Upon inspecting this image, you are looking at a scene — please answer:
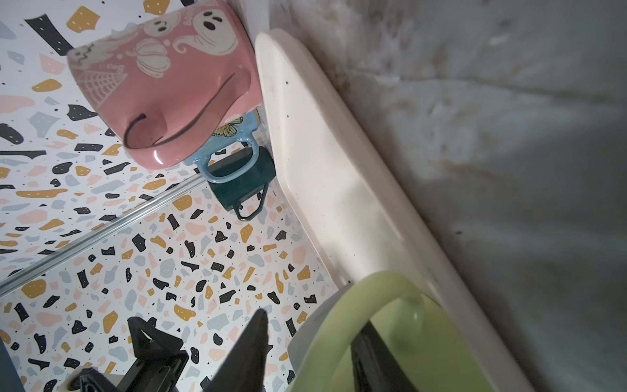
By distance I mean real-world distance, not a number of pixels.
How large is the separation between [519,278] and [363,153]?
0.06 m

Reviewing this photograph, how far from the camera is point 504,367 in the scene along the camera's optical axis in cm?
6.8

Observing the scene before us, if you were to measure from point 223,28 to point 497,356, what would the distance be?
22.2cm

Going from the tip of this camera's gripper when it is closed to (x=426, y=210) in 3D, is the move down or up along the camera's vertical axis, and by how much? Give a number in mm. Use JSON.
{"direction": "up", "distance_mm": 45}

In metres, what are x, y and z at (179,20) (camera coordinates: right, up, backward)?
(-0.092, 0.116, -0.158)

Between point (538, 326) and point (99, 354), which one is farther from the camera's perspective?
point (99, 354)

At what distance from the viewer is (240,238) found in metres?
0.80

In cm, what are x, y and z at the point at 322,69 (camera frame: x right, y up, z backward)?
(0.6, 5.2, -9.8)

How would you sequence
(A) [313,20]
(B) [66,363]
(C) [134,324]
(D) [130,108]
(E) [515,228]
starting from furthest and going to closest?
(B) [66,363], (C) [134,324], (D) [130,108], (A) [313,20], (E) [515,228]

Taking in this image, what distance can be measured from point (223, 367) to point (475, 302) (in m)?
0.08

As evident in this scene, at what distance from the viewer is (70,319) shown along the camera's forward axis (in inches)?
28.05

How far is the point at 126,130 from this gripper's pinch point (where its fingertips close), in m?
0.16

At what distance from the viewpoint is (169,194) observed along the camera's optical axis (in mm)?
787

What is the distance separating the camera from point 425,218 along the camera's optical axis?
0.274ft

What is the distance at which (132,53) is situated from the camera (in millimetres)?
149

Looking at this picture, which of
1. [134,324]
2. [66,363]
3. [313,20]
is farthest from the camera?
[66,363]

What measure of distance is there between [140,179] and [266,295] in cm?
52.8

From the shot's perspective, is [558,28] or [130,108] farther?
[130,108]

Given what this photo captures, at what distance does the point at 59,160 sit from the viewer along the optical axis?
469 millimetres

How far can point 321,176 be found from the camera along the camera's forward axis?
0.17 meters

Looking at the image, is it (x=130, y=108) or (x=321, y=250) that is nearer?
(x=130, y=108)

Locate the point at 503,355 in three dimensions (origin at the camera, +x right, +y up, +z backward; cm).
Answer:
(6.2, -4.8, -6.9)

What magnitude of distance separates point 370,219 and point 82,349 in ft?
3.45

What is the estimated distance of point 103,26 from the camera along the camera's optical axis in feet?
1.08

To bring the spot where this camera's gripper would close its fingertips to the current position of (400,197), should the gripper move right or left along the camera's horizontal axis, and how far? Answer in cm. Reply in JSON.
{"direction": "right", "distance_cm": 3.4}

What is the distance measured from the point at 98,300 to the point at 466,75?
1.06 m

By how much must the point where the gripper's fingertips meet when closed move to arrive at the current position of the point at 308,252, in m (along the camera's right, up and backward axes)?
(0.002, -0.147, -0.699)
